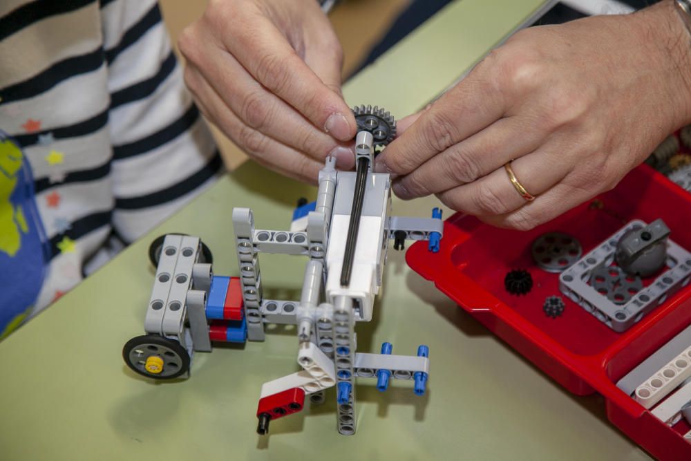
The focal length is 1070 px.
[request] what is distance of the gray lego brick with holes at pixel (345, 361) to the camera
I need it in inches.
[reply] approximately 18.2 in
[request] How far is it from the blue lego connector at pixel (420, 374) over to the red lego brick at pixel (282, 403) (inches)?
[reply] approximately 2.4 in
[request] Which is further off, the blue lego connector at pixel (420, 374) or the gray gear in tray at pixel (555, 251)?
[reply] the gray gear in tray
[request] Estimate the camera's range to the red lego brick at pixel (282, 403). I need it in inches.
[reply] approximately 18.4 in
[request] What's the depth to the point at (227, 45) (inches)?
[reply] approximately 21.2 in
